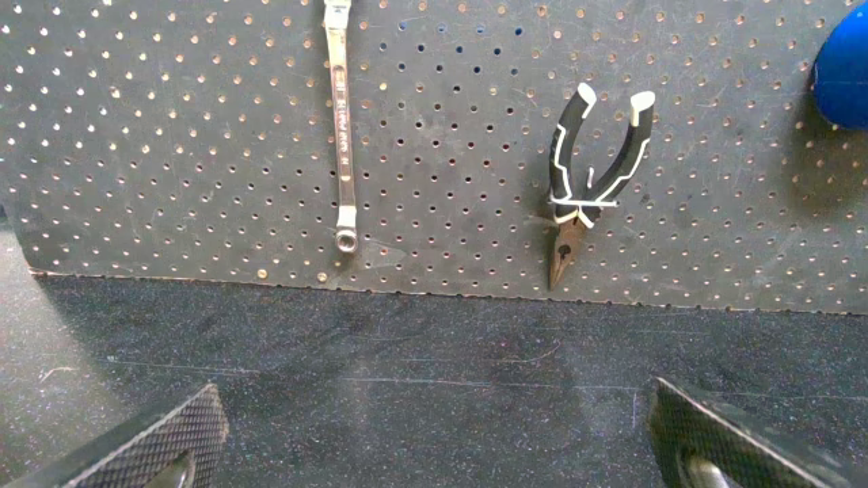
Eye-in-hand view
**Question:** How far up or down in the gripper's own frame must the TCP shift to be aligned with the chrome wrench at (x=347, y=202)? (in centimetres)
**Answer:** The gripper's vertical error to the chrome wrench at (x=347, y=202), expressed in its own frame, is 5.0 cm down.

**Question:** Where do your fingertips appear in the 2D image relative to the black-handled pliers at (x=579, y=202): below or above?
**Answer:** The fingertips appear below the black-handled pliers at (x=579, y=202) in the 2D image.

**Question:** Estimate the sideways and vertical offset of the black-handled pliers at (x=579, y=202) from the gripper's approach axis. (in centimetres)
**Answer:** Shift 9.4 cm to the right and 3.6 cm down.

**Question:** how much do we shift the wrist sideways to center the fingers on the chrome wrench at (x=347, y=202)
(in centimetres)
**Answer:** That's 7.6 cm to the left.

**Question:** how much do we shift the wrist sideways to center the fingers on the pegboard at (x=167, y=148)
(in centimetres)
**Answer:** That's 21.2 cm to the left.

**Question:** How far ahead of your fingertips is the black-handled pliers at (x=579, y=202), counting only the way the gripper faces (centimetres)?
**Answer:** About 22.3 cm along the axis.

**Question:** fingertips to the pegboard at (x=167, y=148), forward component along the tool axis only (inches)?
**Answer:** Around 9.7 in forward.

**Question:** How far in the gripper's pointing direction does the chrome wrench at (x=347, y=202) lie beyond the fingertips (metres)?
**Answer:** I'd say 0.247 m.

